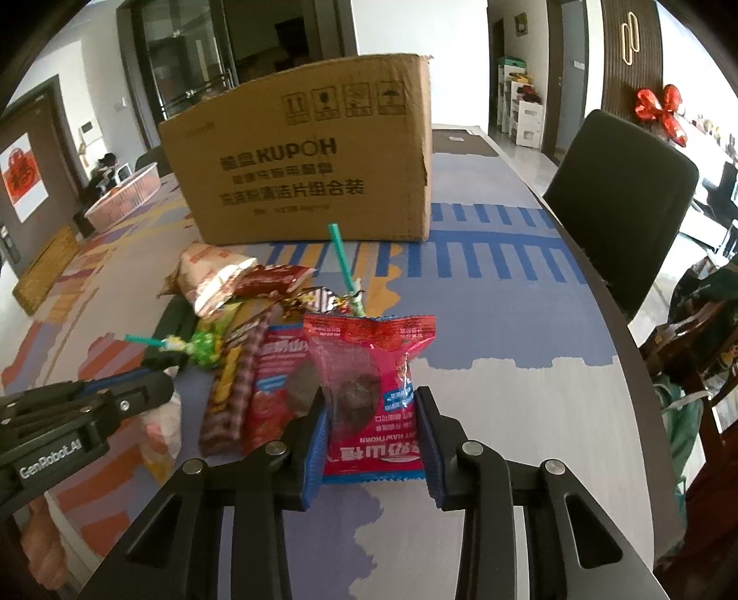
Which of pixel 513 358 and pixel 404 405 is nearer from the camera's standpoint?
pixel 404 405

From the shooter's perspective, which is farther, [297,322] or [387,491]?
[297,322]

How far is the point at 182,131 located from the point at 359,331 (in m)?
0.230

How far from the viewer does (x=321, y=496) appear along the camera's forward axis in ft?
0.379

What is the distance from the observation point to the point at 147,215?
41.9 centimetres

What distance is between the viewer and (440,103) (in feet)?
3.394

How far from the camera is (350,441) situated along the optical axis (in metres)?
0.099

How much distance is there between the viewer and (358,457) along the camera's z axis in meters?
0.098

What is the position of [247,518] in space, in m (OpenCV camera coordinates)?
(-0.028, 0.044, 0.047)

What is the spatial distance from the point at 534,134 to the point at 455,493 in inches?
147.88

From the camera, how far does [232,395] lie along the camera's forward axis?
0.133 metres

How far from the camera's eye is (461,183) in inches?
12.03

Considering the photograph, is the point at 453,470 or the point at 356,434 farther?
the point at 356,434

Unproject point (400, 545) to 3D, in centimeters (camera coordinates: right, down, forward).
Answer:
(1.2, 10.2, 9.7)

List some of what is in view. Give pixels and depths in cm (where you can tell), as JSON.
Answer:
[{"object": "black chair", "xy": [623, 203]}, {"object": "red hawthorn packet", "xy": [374, 388], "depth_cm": 10.2}]

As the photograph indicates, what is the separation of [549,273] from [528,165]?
2.847m

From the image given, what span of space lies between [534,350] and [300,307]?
148mm

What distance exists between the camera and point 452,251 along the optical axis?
0.725ft
